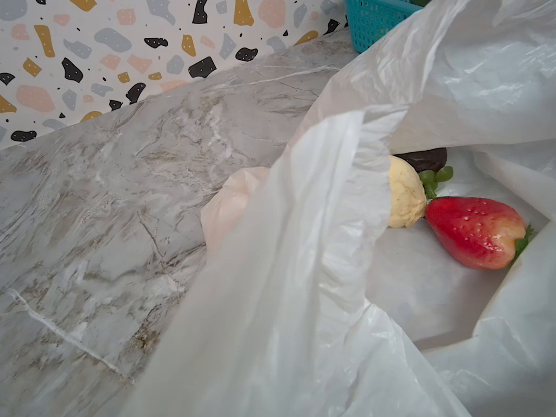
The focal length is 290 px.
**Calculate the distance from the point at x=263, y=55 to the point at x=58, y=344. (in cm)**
The distance is about 60.5 cm.

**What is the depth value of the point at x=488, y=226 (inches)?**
Its depth is about 10.5 in.

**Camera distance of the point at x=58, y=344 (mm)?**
That's 280 mm.

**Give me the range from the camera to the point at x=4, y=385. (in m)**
Around 0.259 m.

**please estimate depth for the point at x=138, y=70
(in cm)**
Looks like 55.0 cm.

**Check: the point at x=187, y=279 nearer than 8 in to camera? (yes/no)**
no

